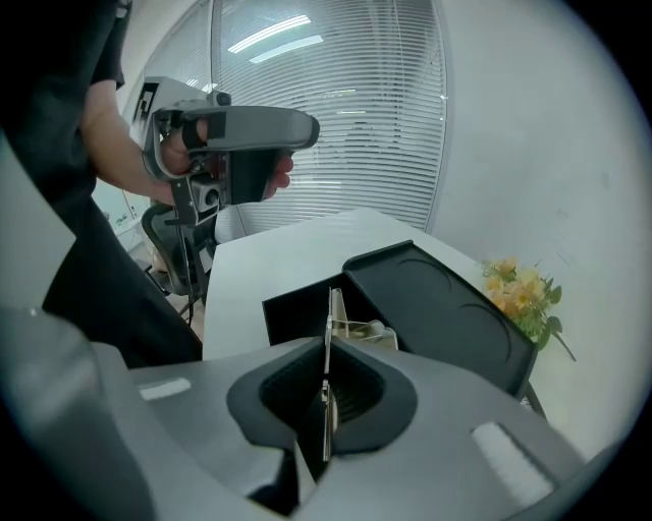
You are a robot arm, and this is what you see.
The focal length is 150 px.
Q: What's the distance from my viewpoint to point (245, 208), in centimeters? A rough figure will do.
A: ~91 centimeters
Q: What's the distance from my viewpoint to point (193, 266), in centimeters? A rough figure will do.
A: ~81 centimeters
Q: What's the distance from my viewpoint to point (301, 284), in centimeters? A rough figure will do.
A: ~29 centimeters
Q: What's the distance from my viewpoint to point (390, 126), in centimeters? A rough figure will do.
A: ~45 centimeters
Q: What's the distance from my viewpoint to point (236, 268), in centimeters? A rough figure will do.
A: ~34 centimeters
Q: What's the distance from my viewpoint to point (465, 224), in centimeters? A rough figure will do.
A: ~51 centimeters
